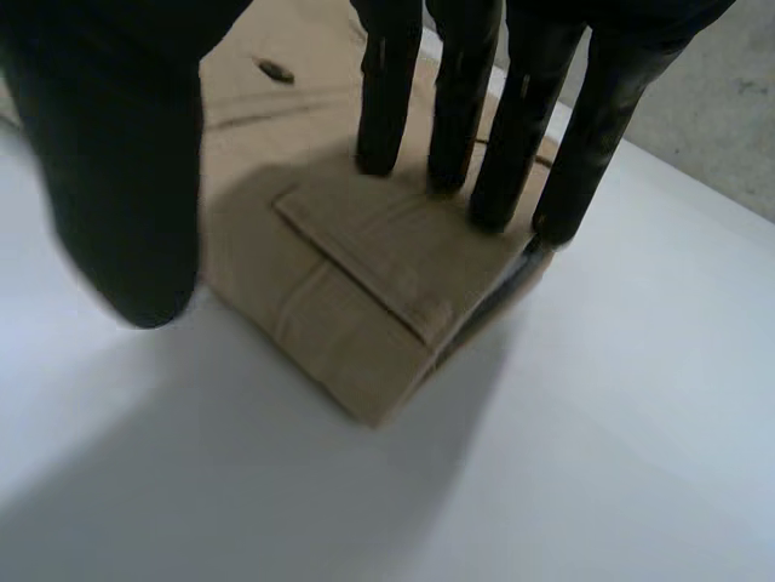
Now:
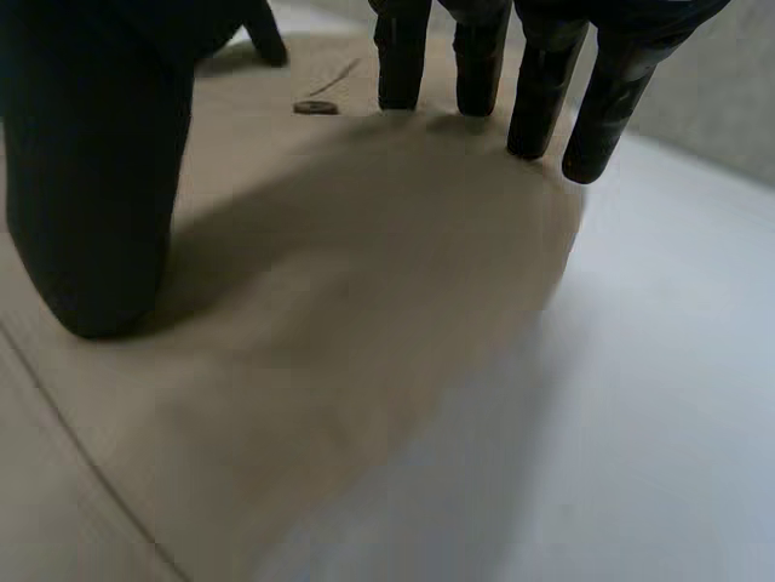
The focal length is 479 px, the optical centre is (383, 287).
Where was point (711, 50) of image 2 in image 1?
out of view
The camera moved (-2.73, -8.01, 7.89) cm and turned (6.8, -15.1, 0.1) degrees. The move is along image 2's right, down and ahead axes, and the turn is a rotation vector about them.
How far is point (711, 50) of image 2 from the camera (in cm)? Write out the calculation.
In image 1: out of view, so can't triangulate
Depth by eye ≈ 48.2 cm
